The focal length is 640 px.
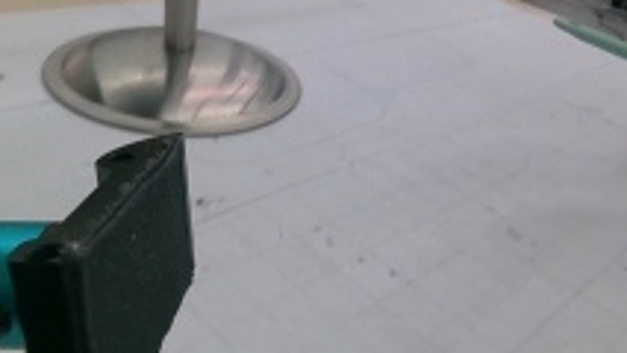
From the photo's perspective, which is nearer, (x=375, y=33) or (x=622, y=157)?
(x=622, y=157)

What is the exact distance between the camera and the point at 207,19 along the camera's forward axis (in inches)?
19.00

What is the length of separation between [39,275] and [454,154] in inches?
12.41

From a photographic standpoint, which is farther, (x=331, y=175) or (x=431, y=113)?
(x=431, y=113)

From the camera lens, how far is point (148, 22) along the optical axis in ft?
1.51

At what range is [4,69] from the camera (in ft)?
1.20

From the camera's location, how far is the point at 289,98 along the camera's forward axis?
383 mm

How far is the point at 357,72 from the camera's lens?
440 millimetres

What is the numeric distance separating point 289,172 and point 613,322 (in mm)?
160

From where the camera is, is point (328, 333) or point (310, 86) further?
point (310, 86)

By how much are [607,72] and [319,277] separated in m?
0.40

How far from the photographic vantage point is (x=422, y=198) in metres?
0.32

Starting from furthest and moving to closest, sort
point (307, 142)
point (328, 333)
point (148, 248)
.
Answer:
point (307, 142)
point (328, 333)
point (148, 248)

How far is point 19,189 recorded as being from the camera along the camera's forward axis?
27.5 cm

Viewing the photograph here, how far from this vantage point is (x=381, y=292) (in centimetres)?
25.3

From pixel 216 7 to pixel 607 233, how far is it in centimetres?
34.2

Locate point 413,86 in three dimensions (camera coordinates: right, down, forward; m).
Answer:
(0.070, -0.062, 0.435)

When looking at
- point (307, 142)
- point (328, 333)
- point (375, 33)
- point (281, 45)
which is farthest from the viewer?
point (375, 33)

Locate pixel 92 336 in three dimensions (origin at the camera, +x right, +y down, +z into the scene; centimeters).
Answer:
(-2.3, 1.7, 6.9)

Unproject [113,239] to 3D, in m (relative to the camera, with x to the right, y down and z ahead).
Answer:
(-0.022, 0.007, 0.073)

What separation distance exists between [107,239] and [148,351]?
19 millimetres

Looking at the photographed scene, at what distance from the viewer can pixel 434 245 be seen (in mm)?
284
